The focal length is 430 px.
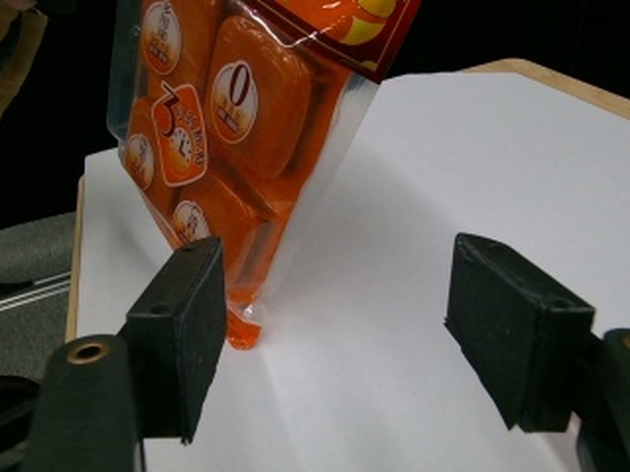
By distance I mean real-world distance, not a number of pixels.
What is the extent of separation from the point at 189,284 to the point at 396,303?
8.15 inches

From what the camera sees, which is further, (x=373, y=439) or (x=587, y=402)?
(x=373, y=439)

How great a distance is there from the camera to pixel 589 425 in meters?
0.07

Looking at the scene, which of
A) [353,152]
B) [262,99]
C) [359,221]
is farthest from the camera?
[353,152]

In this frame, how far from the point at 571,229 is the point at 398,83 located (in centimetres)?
29.2

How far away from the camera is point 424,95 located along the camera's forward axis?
0.49 metres

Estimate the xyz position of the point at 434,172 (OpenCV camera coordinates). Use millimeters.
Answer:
(103, -56, 375)

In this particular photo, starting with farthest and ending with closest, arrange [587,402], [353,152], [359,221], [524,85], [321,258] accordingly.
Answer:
[524,85] > [353,152] > [359,221] > [321,258] > [587,402]

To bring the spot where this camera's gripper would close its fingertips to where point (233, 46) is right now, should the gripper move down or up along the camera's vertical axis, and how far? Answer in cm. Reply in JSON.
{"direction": "up", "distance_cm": 8.7}

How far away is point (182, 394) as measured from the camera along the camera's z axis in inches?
2.77

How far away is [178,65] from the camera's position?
212mm

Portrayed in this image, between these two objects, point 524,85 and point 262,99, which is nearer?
point 262,99

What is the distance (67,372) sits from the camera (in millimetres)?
60

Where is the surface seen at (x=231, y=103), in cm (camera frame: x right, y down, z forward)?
(-3.7, -5.9, 18.8)

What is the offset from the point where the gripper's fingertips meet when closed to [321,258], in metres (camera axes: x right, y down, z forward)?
(-0.001, 0.010, 0.192)

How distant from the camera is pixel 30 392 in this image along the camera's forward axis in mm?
357

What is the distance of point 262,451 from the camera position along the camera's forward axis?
20.7 centimetres

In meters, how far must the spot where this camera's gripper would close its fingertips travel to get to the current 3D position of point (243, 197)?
0.09

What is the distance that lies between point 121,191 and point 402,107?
307mm

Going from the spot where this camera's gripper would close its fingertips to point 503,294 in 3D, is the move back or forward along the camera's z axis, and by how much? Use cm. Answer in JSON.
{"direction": "back", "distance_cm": 3.2}

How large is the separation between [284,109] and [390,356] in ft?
0.49

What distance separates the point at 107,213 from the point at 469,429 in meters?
0.33

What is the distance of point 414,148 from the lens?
40.7 cm

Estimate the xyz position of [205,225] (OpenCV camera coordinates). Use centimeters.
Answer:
(-5.5, -0.5, 21.3)

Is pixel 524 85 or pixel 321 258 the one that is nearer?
pixel 321 258

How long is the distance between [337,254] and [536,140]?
0.23 meters

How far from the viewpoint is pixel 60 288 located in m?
1.22
